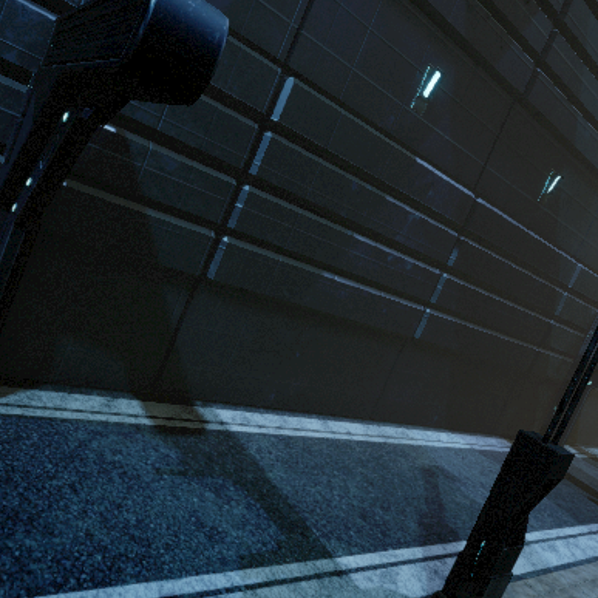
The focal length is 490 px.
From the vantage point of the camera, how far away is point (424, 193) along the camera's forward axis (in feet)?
34.5

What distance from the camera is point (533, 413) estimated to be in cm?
1801

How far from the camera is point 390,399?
1283cm

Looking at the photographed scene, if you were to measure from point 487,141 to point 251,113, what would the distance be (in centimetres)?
639

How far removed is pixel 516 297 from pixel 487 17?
7.42 meters

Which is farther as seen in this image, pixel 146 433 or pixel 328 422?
pixel 328 422

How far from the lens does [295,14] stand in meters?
7.53

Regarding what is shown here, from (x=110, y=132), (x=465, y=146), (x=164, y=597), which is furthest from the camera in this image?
(x=465, y=146)

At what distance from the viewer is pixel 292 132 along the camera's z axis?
809 centimetres

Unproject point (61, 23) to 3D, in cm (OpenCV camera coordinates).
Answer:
(-274, -317, 516)

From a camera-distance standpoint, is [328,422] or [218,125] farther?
[328,422]

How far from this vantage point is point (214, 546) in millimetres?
5871

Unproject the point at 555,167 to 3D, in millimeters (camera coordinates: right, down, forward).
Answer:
(6662, -3525, 13495)

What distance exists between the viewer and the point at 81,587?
178 inches

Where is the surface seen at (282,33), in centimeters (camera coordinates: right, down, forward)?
(-29, -425, 751)

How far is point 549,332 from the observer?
16.1 m

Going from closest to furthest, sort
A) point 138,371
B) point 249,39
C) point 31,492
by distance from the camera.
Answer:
point 31,492 → point 249,39 → point 138,371

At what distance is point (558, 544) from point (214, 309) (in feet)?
26.5

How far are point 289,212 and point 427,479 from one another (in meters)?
6.18

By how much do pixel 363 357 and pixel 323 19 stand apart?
23.3 ft

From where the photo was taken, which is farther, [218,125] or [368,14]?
[368,14]

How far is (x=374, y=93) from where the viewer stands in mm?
9056

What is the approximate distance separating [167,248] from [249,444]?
3630mm
